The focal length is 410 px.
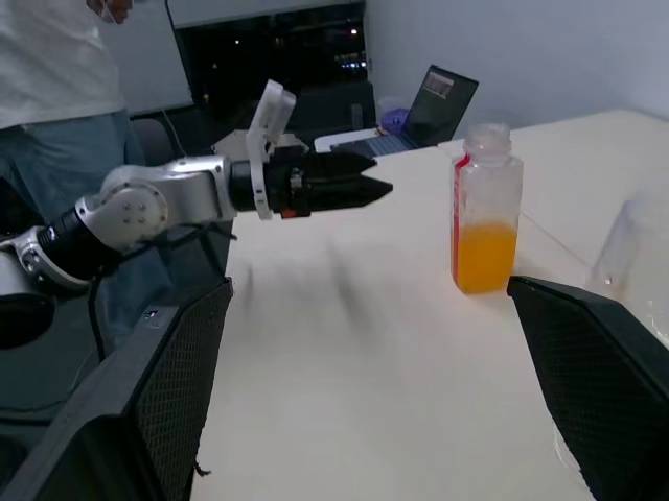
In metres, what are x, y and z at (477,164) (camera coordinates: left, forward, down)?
(-0.124, 0.346, -0.074)

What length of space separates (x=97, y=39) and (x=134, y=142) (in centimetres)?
23.2

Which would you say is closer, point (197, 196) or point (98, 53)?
point (197, 196)

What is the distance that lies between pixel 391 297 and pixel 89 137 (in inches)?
32.75

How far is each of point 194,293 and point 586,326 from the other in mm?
75

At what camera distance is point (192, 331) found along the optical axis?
3.03 inches

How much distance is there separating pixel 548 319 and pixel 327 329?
31.3 centimetres

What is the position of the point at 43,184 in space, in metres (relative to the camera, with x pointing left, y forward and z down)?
(0.627, 0.882, -0.146)

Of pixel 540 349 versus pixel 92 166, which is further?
pixel 92 166

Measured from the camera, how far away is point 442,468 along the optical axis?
0.27 meters

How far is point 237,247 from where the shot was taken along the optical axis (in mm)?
536

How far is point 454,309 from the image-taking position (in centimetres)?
39.5

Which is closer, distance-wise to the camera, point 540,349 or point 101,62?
point 540,349

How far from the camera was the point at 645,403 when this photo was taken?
60 mm

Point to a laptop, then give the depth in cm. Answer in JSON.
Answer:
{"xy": [434, 92], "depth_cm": 117.0}

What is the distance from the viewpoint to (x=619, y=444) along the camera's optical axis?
0.07 meters

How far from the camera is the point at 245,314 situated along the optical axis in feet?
1.38

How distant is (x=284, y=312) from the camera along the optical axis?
0.42m

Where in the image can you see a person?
[64,94]
